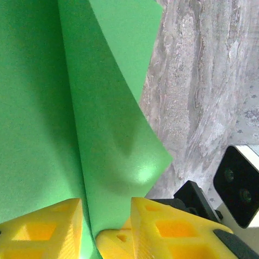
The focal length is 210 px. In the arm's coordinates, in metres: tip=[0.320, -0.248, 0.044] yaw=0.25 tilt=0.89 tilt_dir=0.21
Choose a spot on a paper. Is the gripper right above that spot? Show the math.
Paper: at (35, 108)
Where the gripper would land: (64, 183)
Gap right in the image: about -0.009 m
Gap up in the image: about 0.045 m
Image right, in the arm's axes = (cos(yaw), sin(yaw)) = (cos(0.25), sin(0.25)) = (0.969, 0.247)
Image up, in the arm's axes = (-sin(yaw), cos(yaw)) = (-0.247, 0.969)
Move = gap right * image right + gap up * image up = -0.009 * (0.969, 0.247) + 0.045 * (-0.247, 0.969) = (-0.020, 0.041) m
Target = tip + move = (0.320, -0.248) + (-0.020, 0.041) = (0.300, -0.207) m
Distance to move = sqrt((-0.020)^2 + 0.041^2) = 0.046 m
Lined up (within 0.02 m)? 0.046 >= 0.02, so no
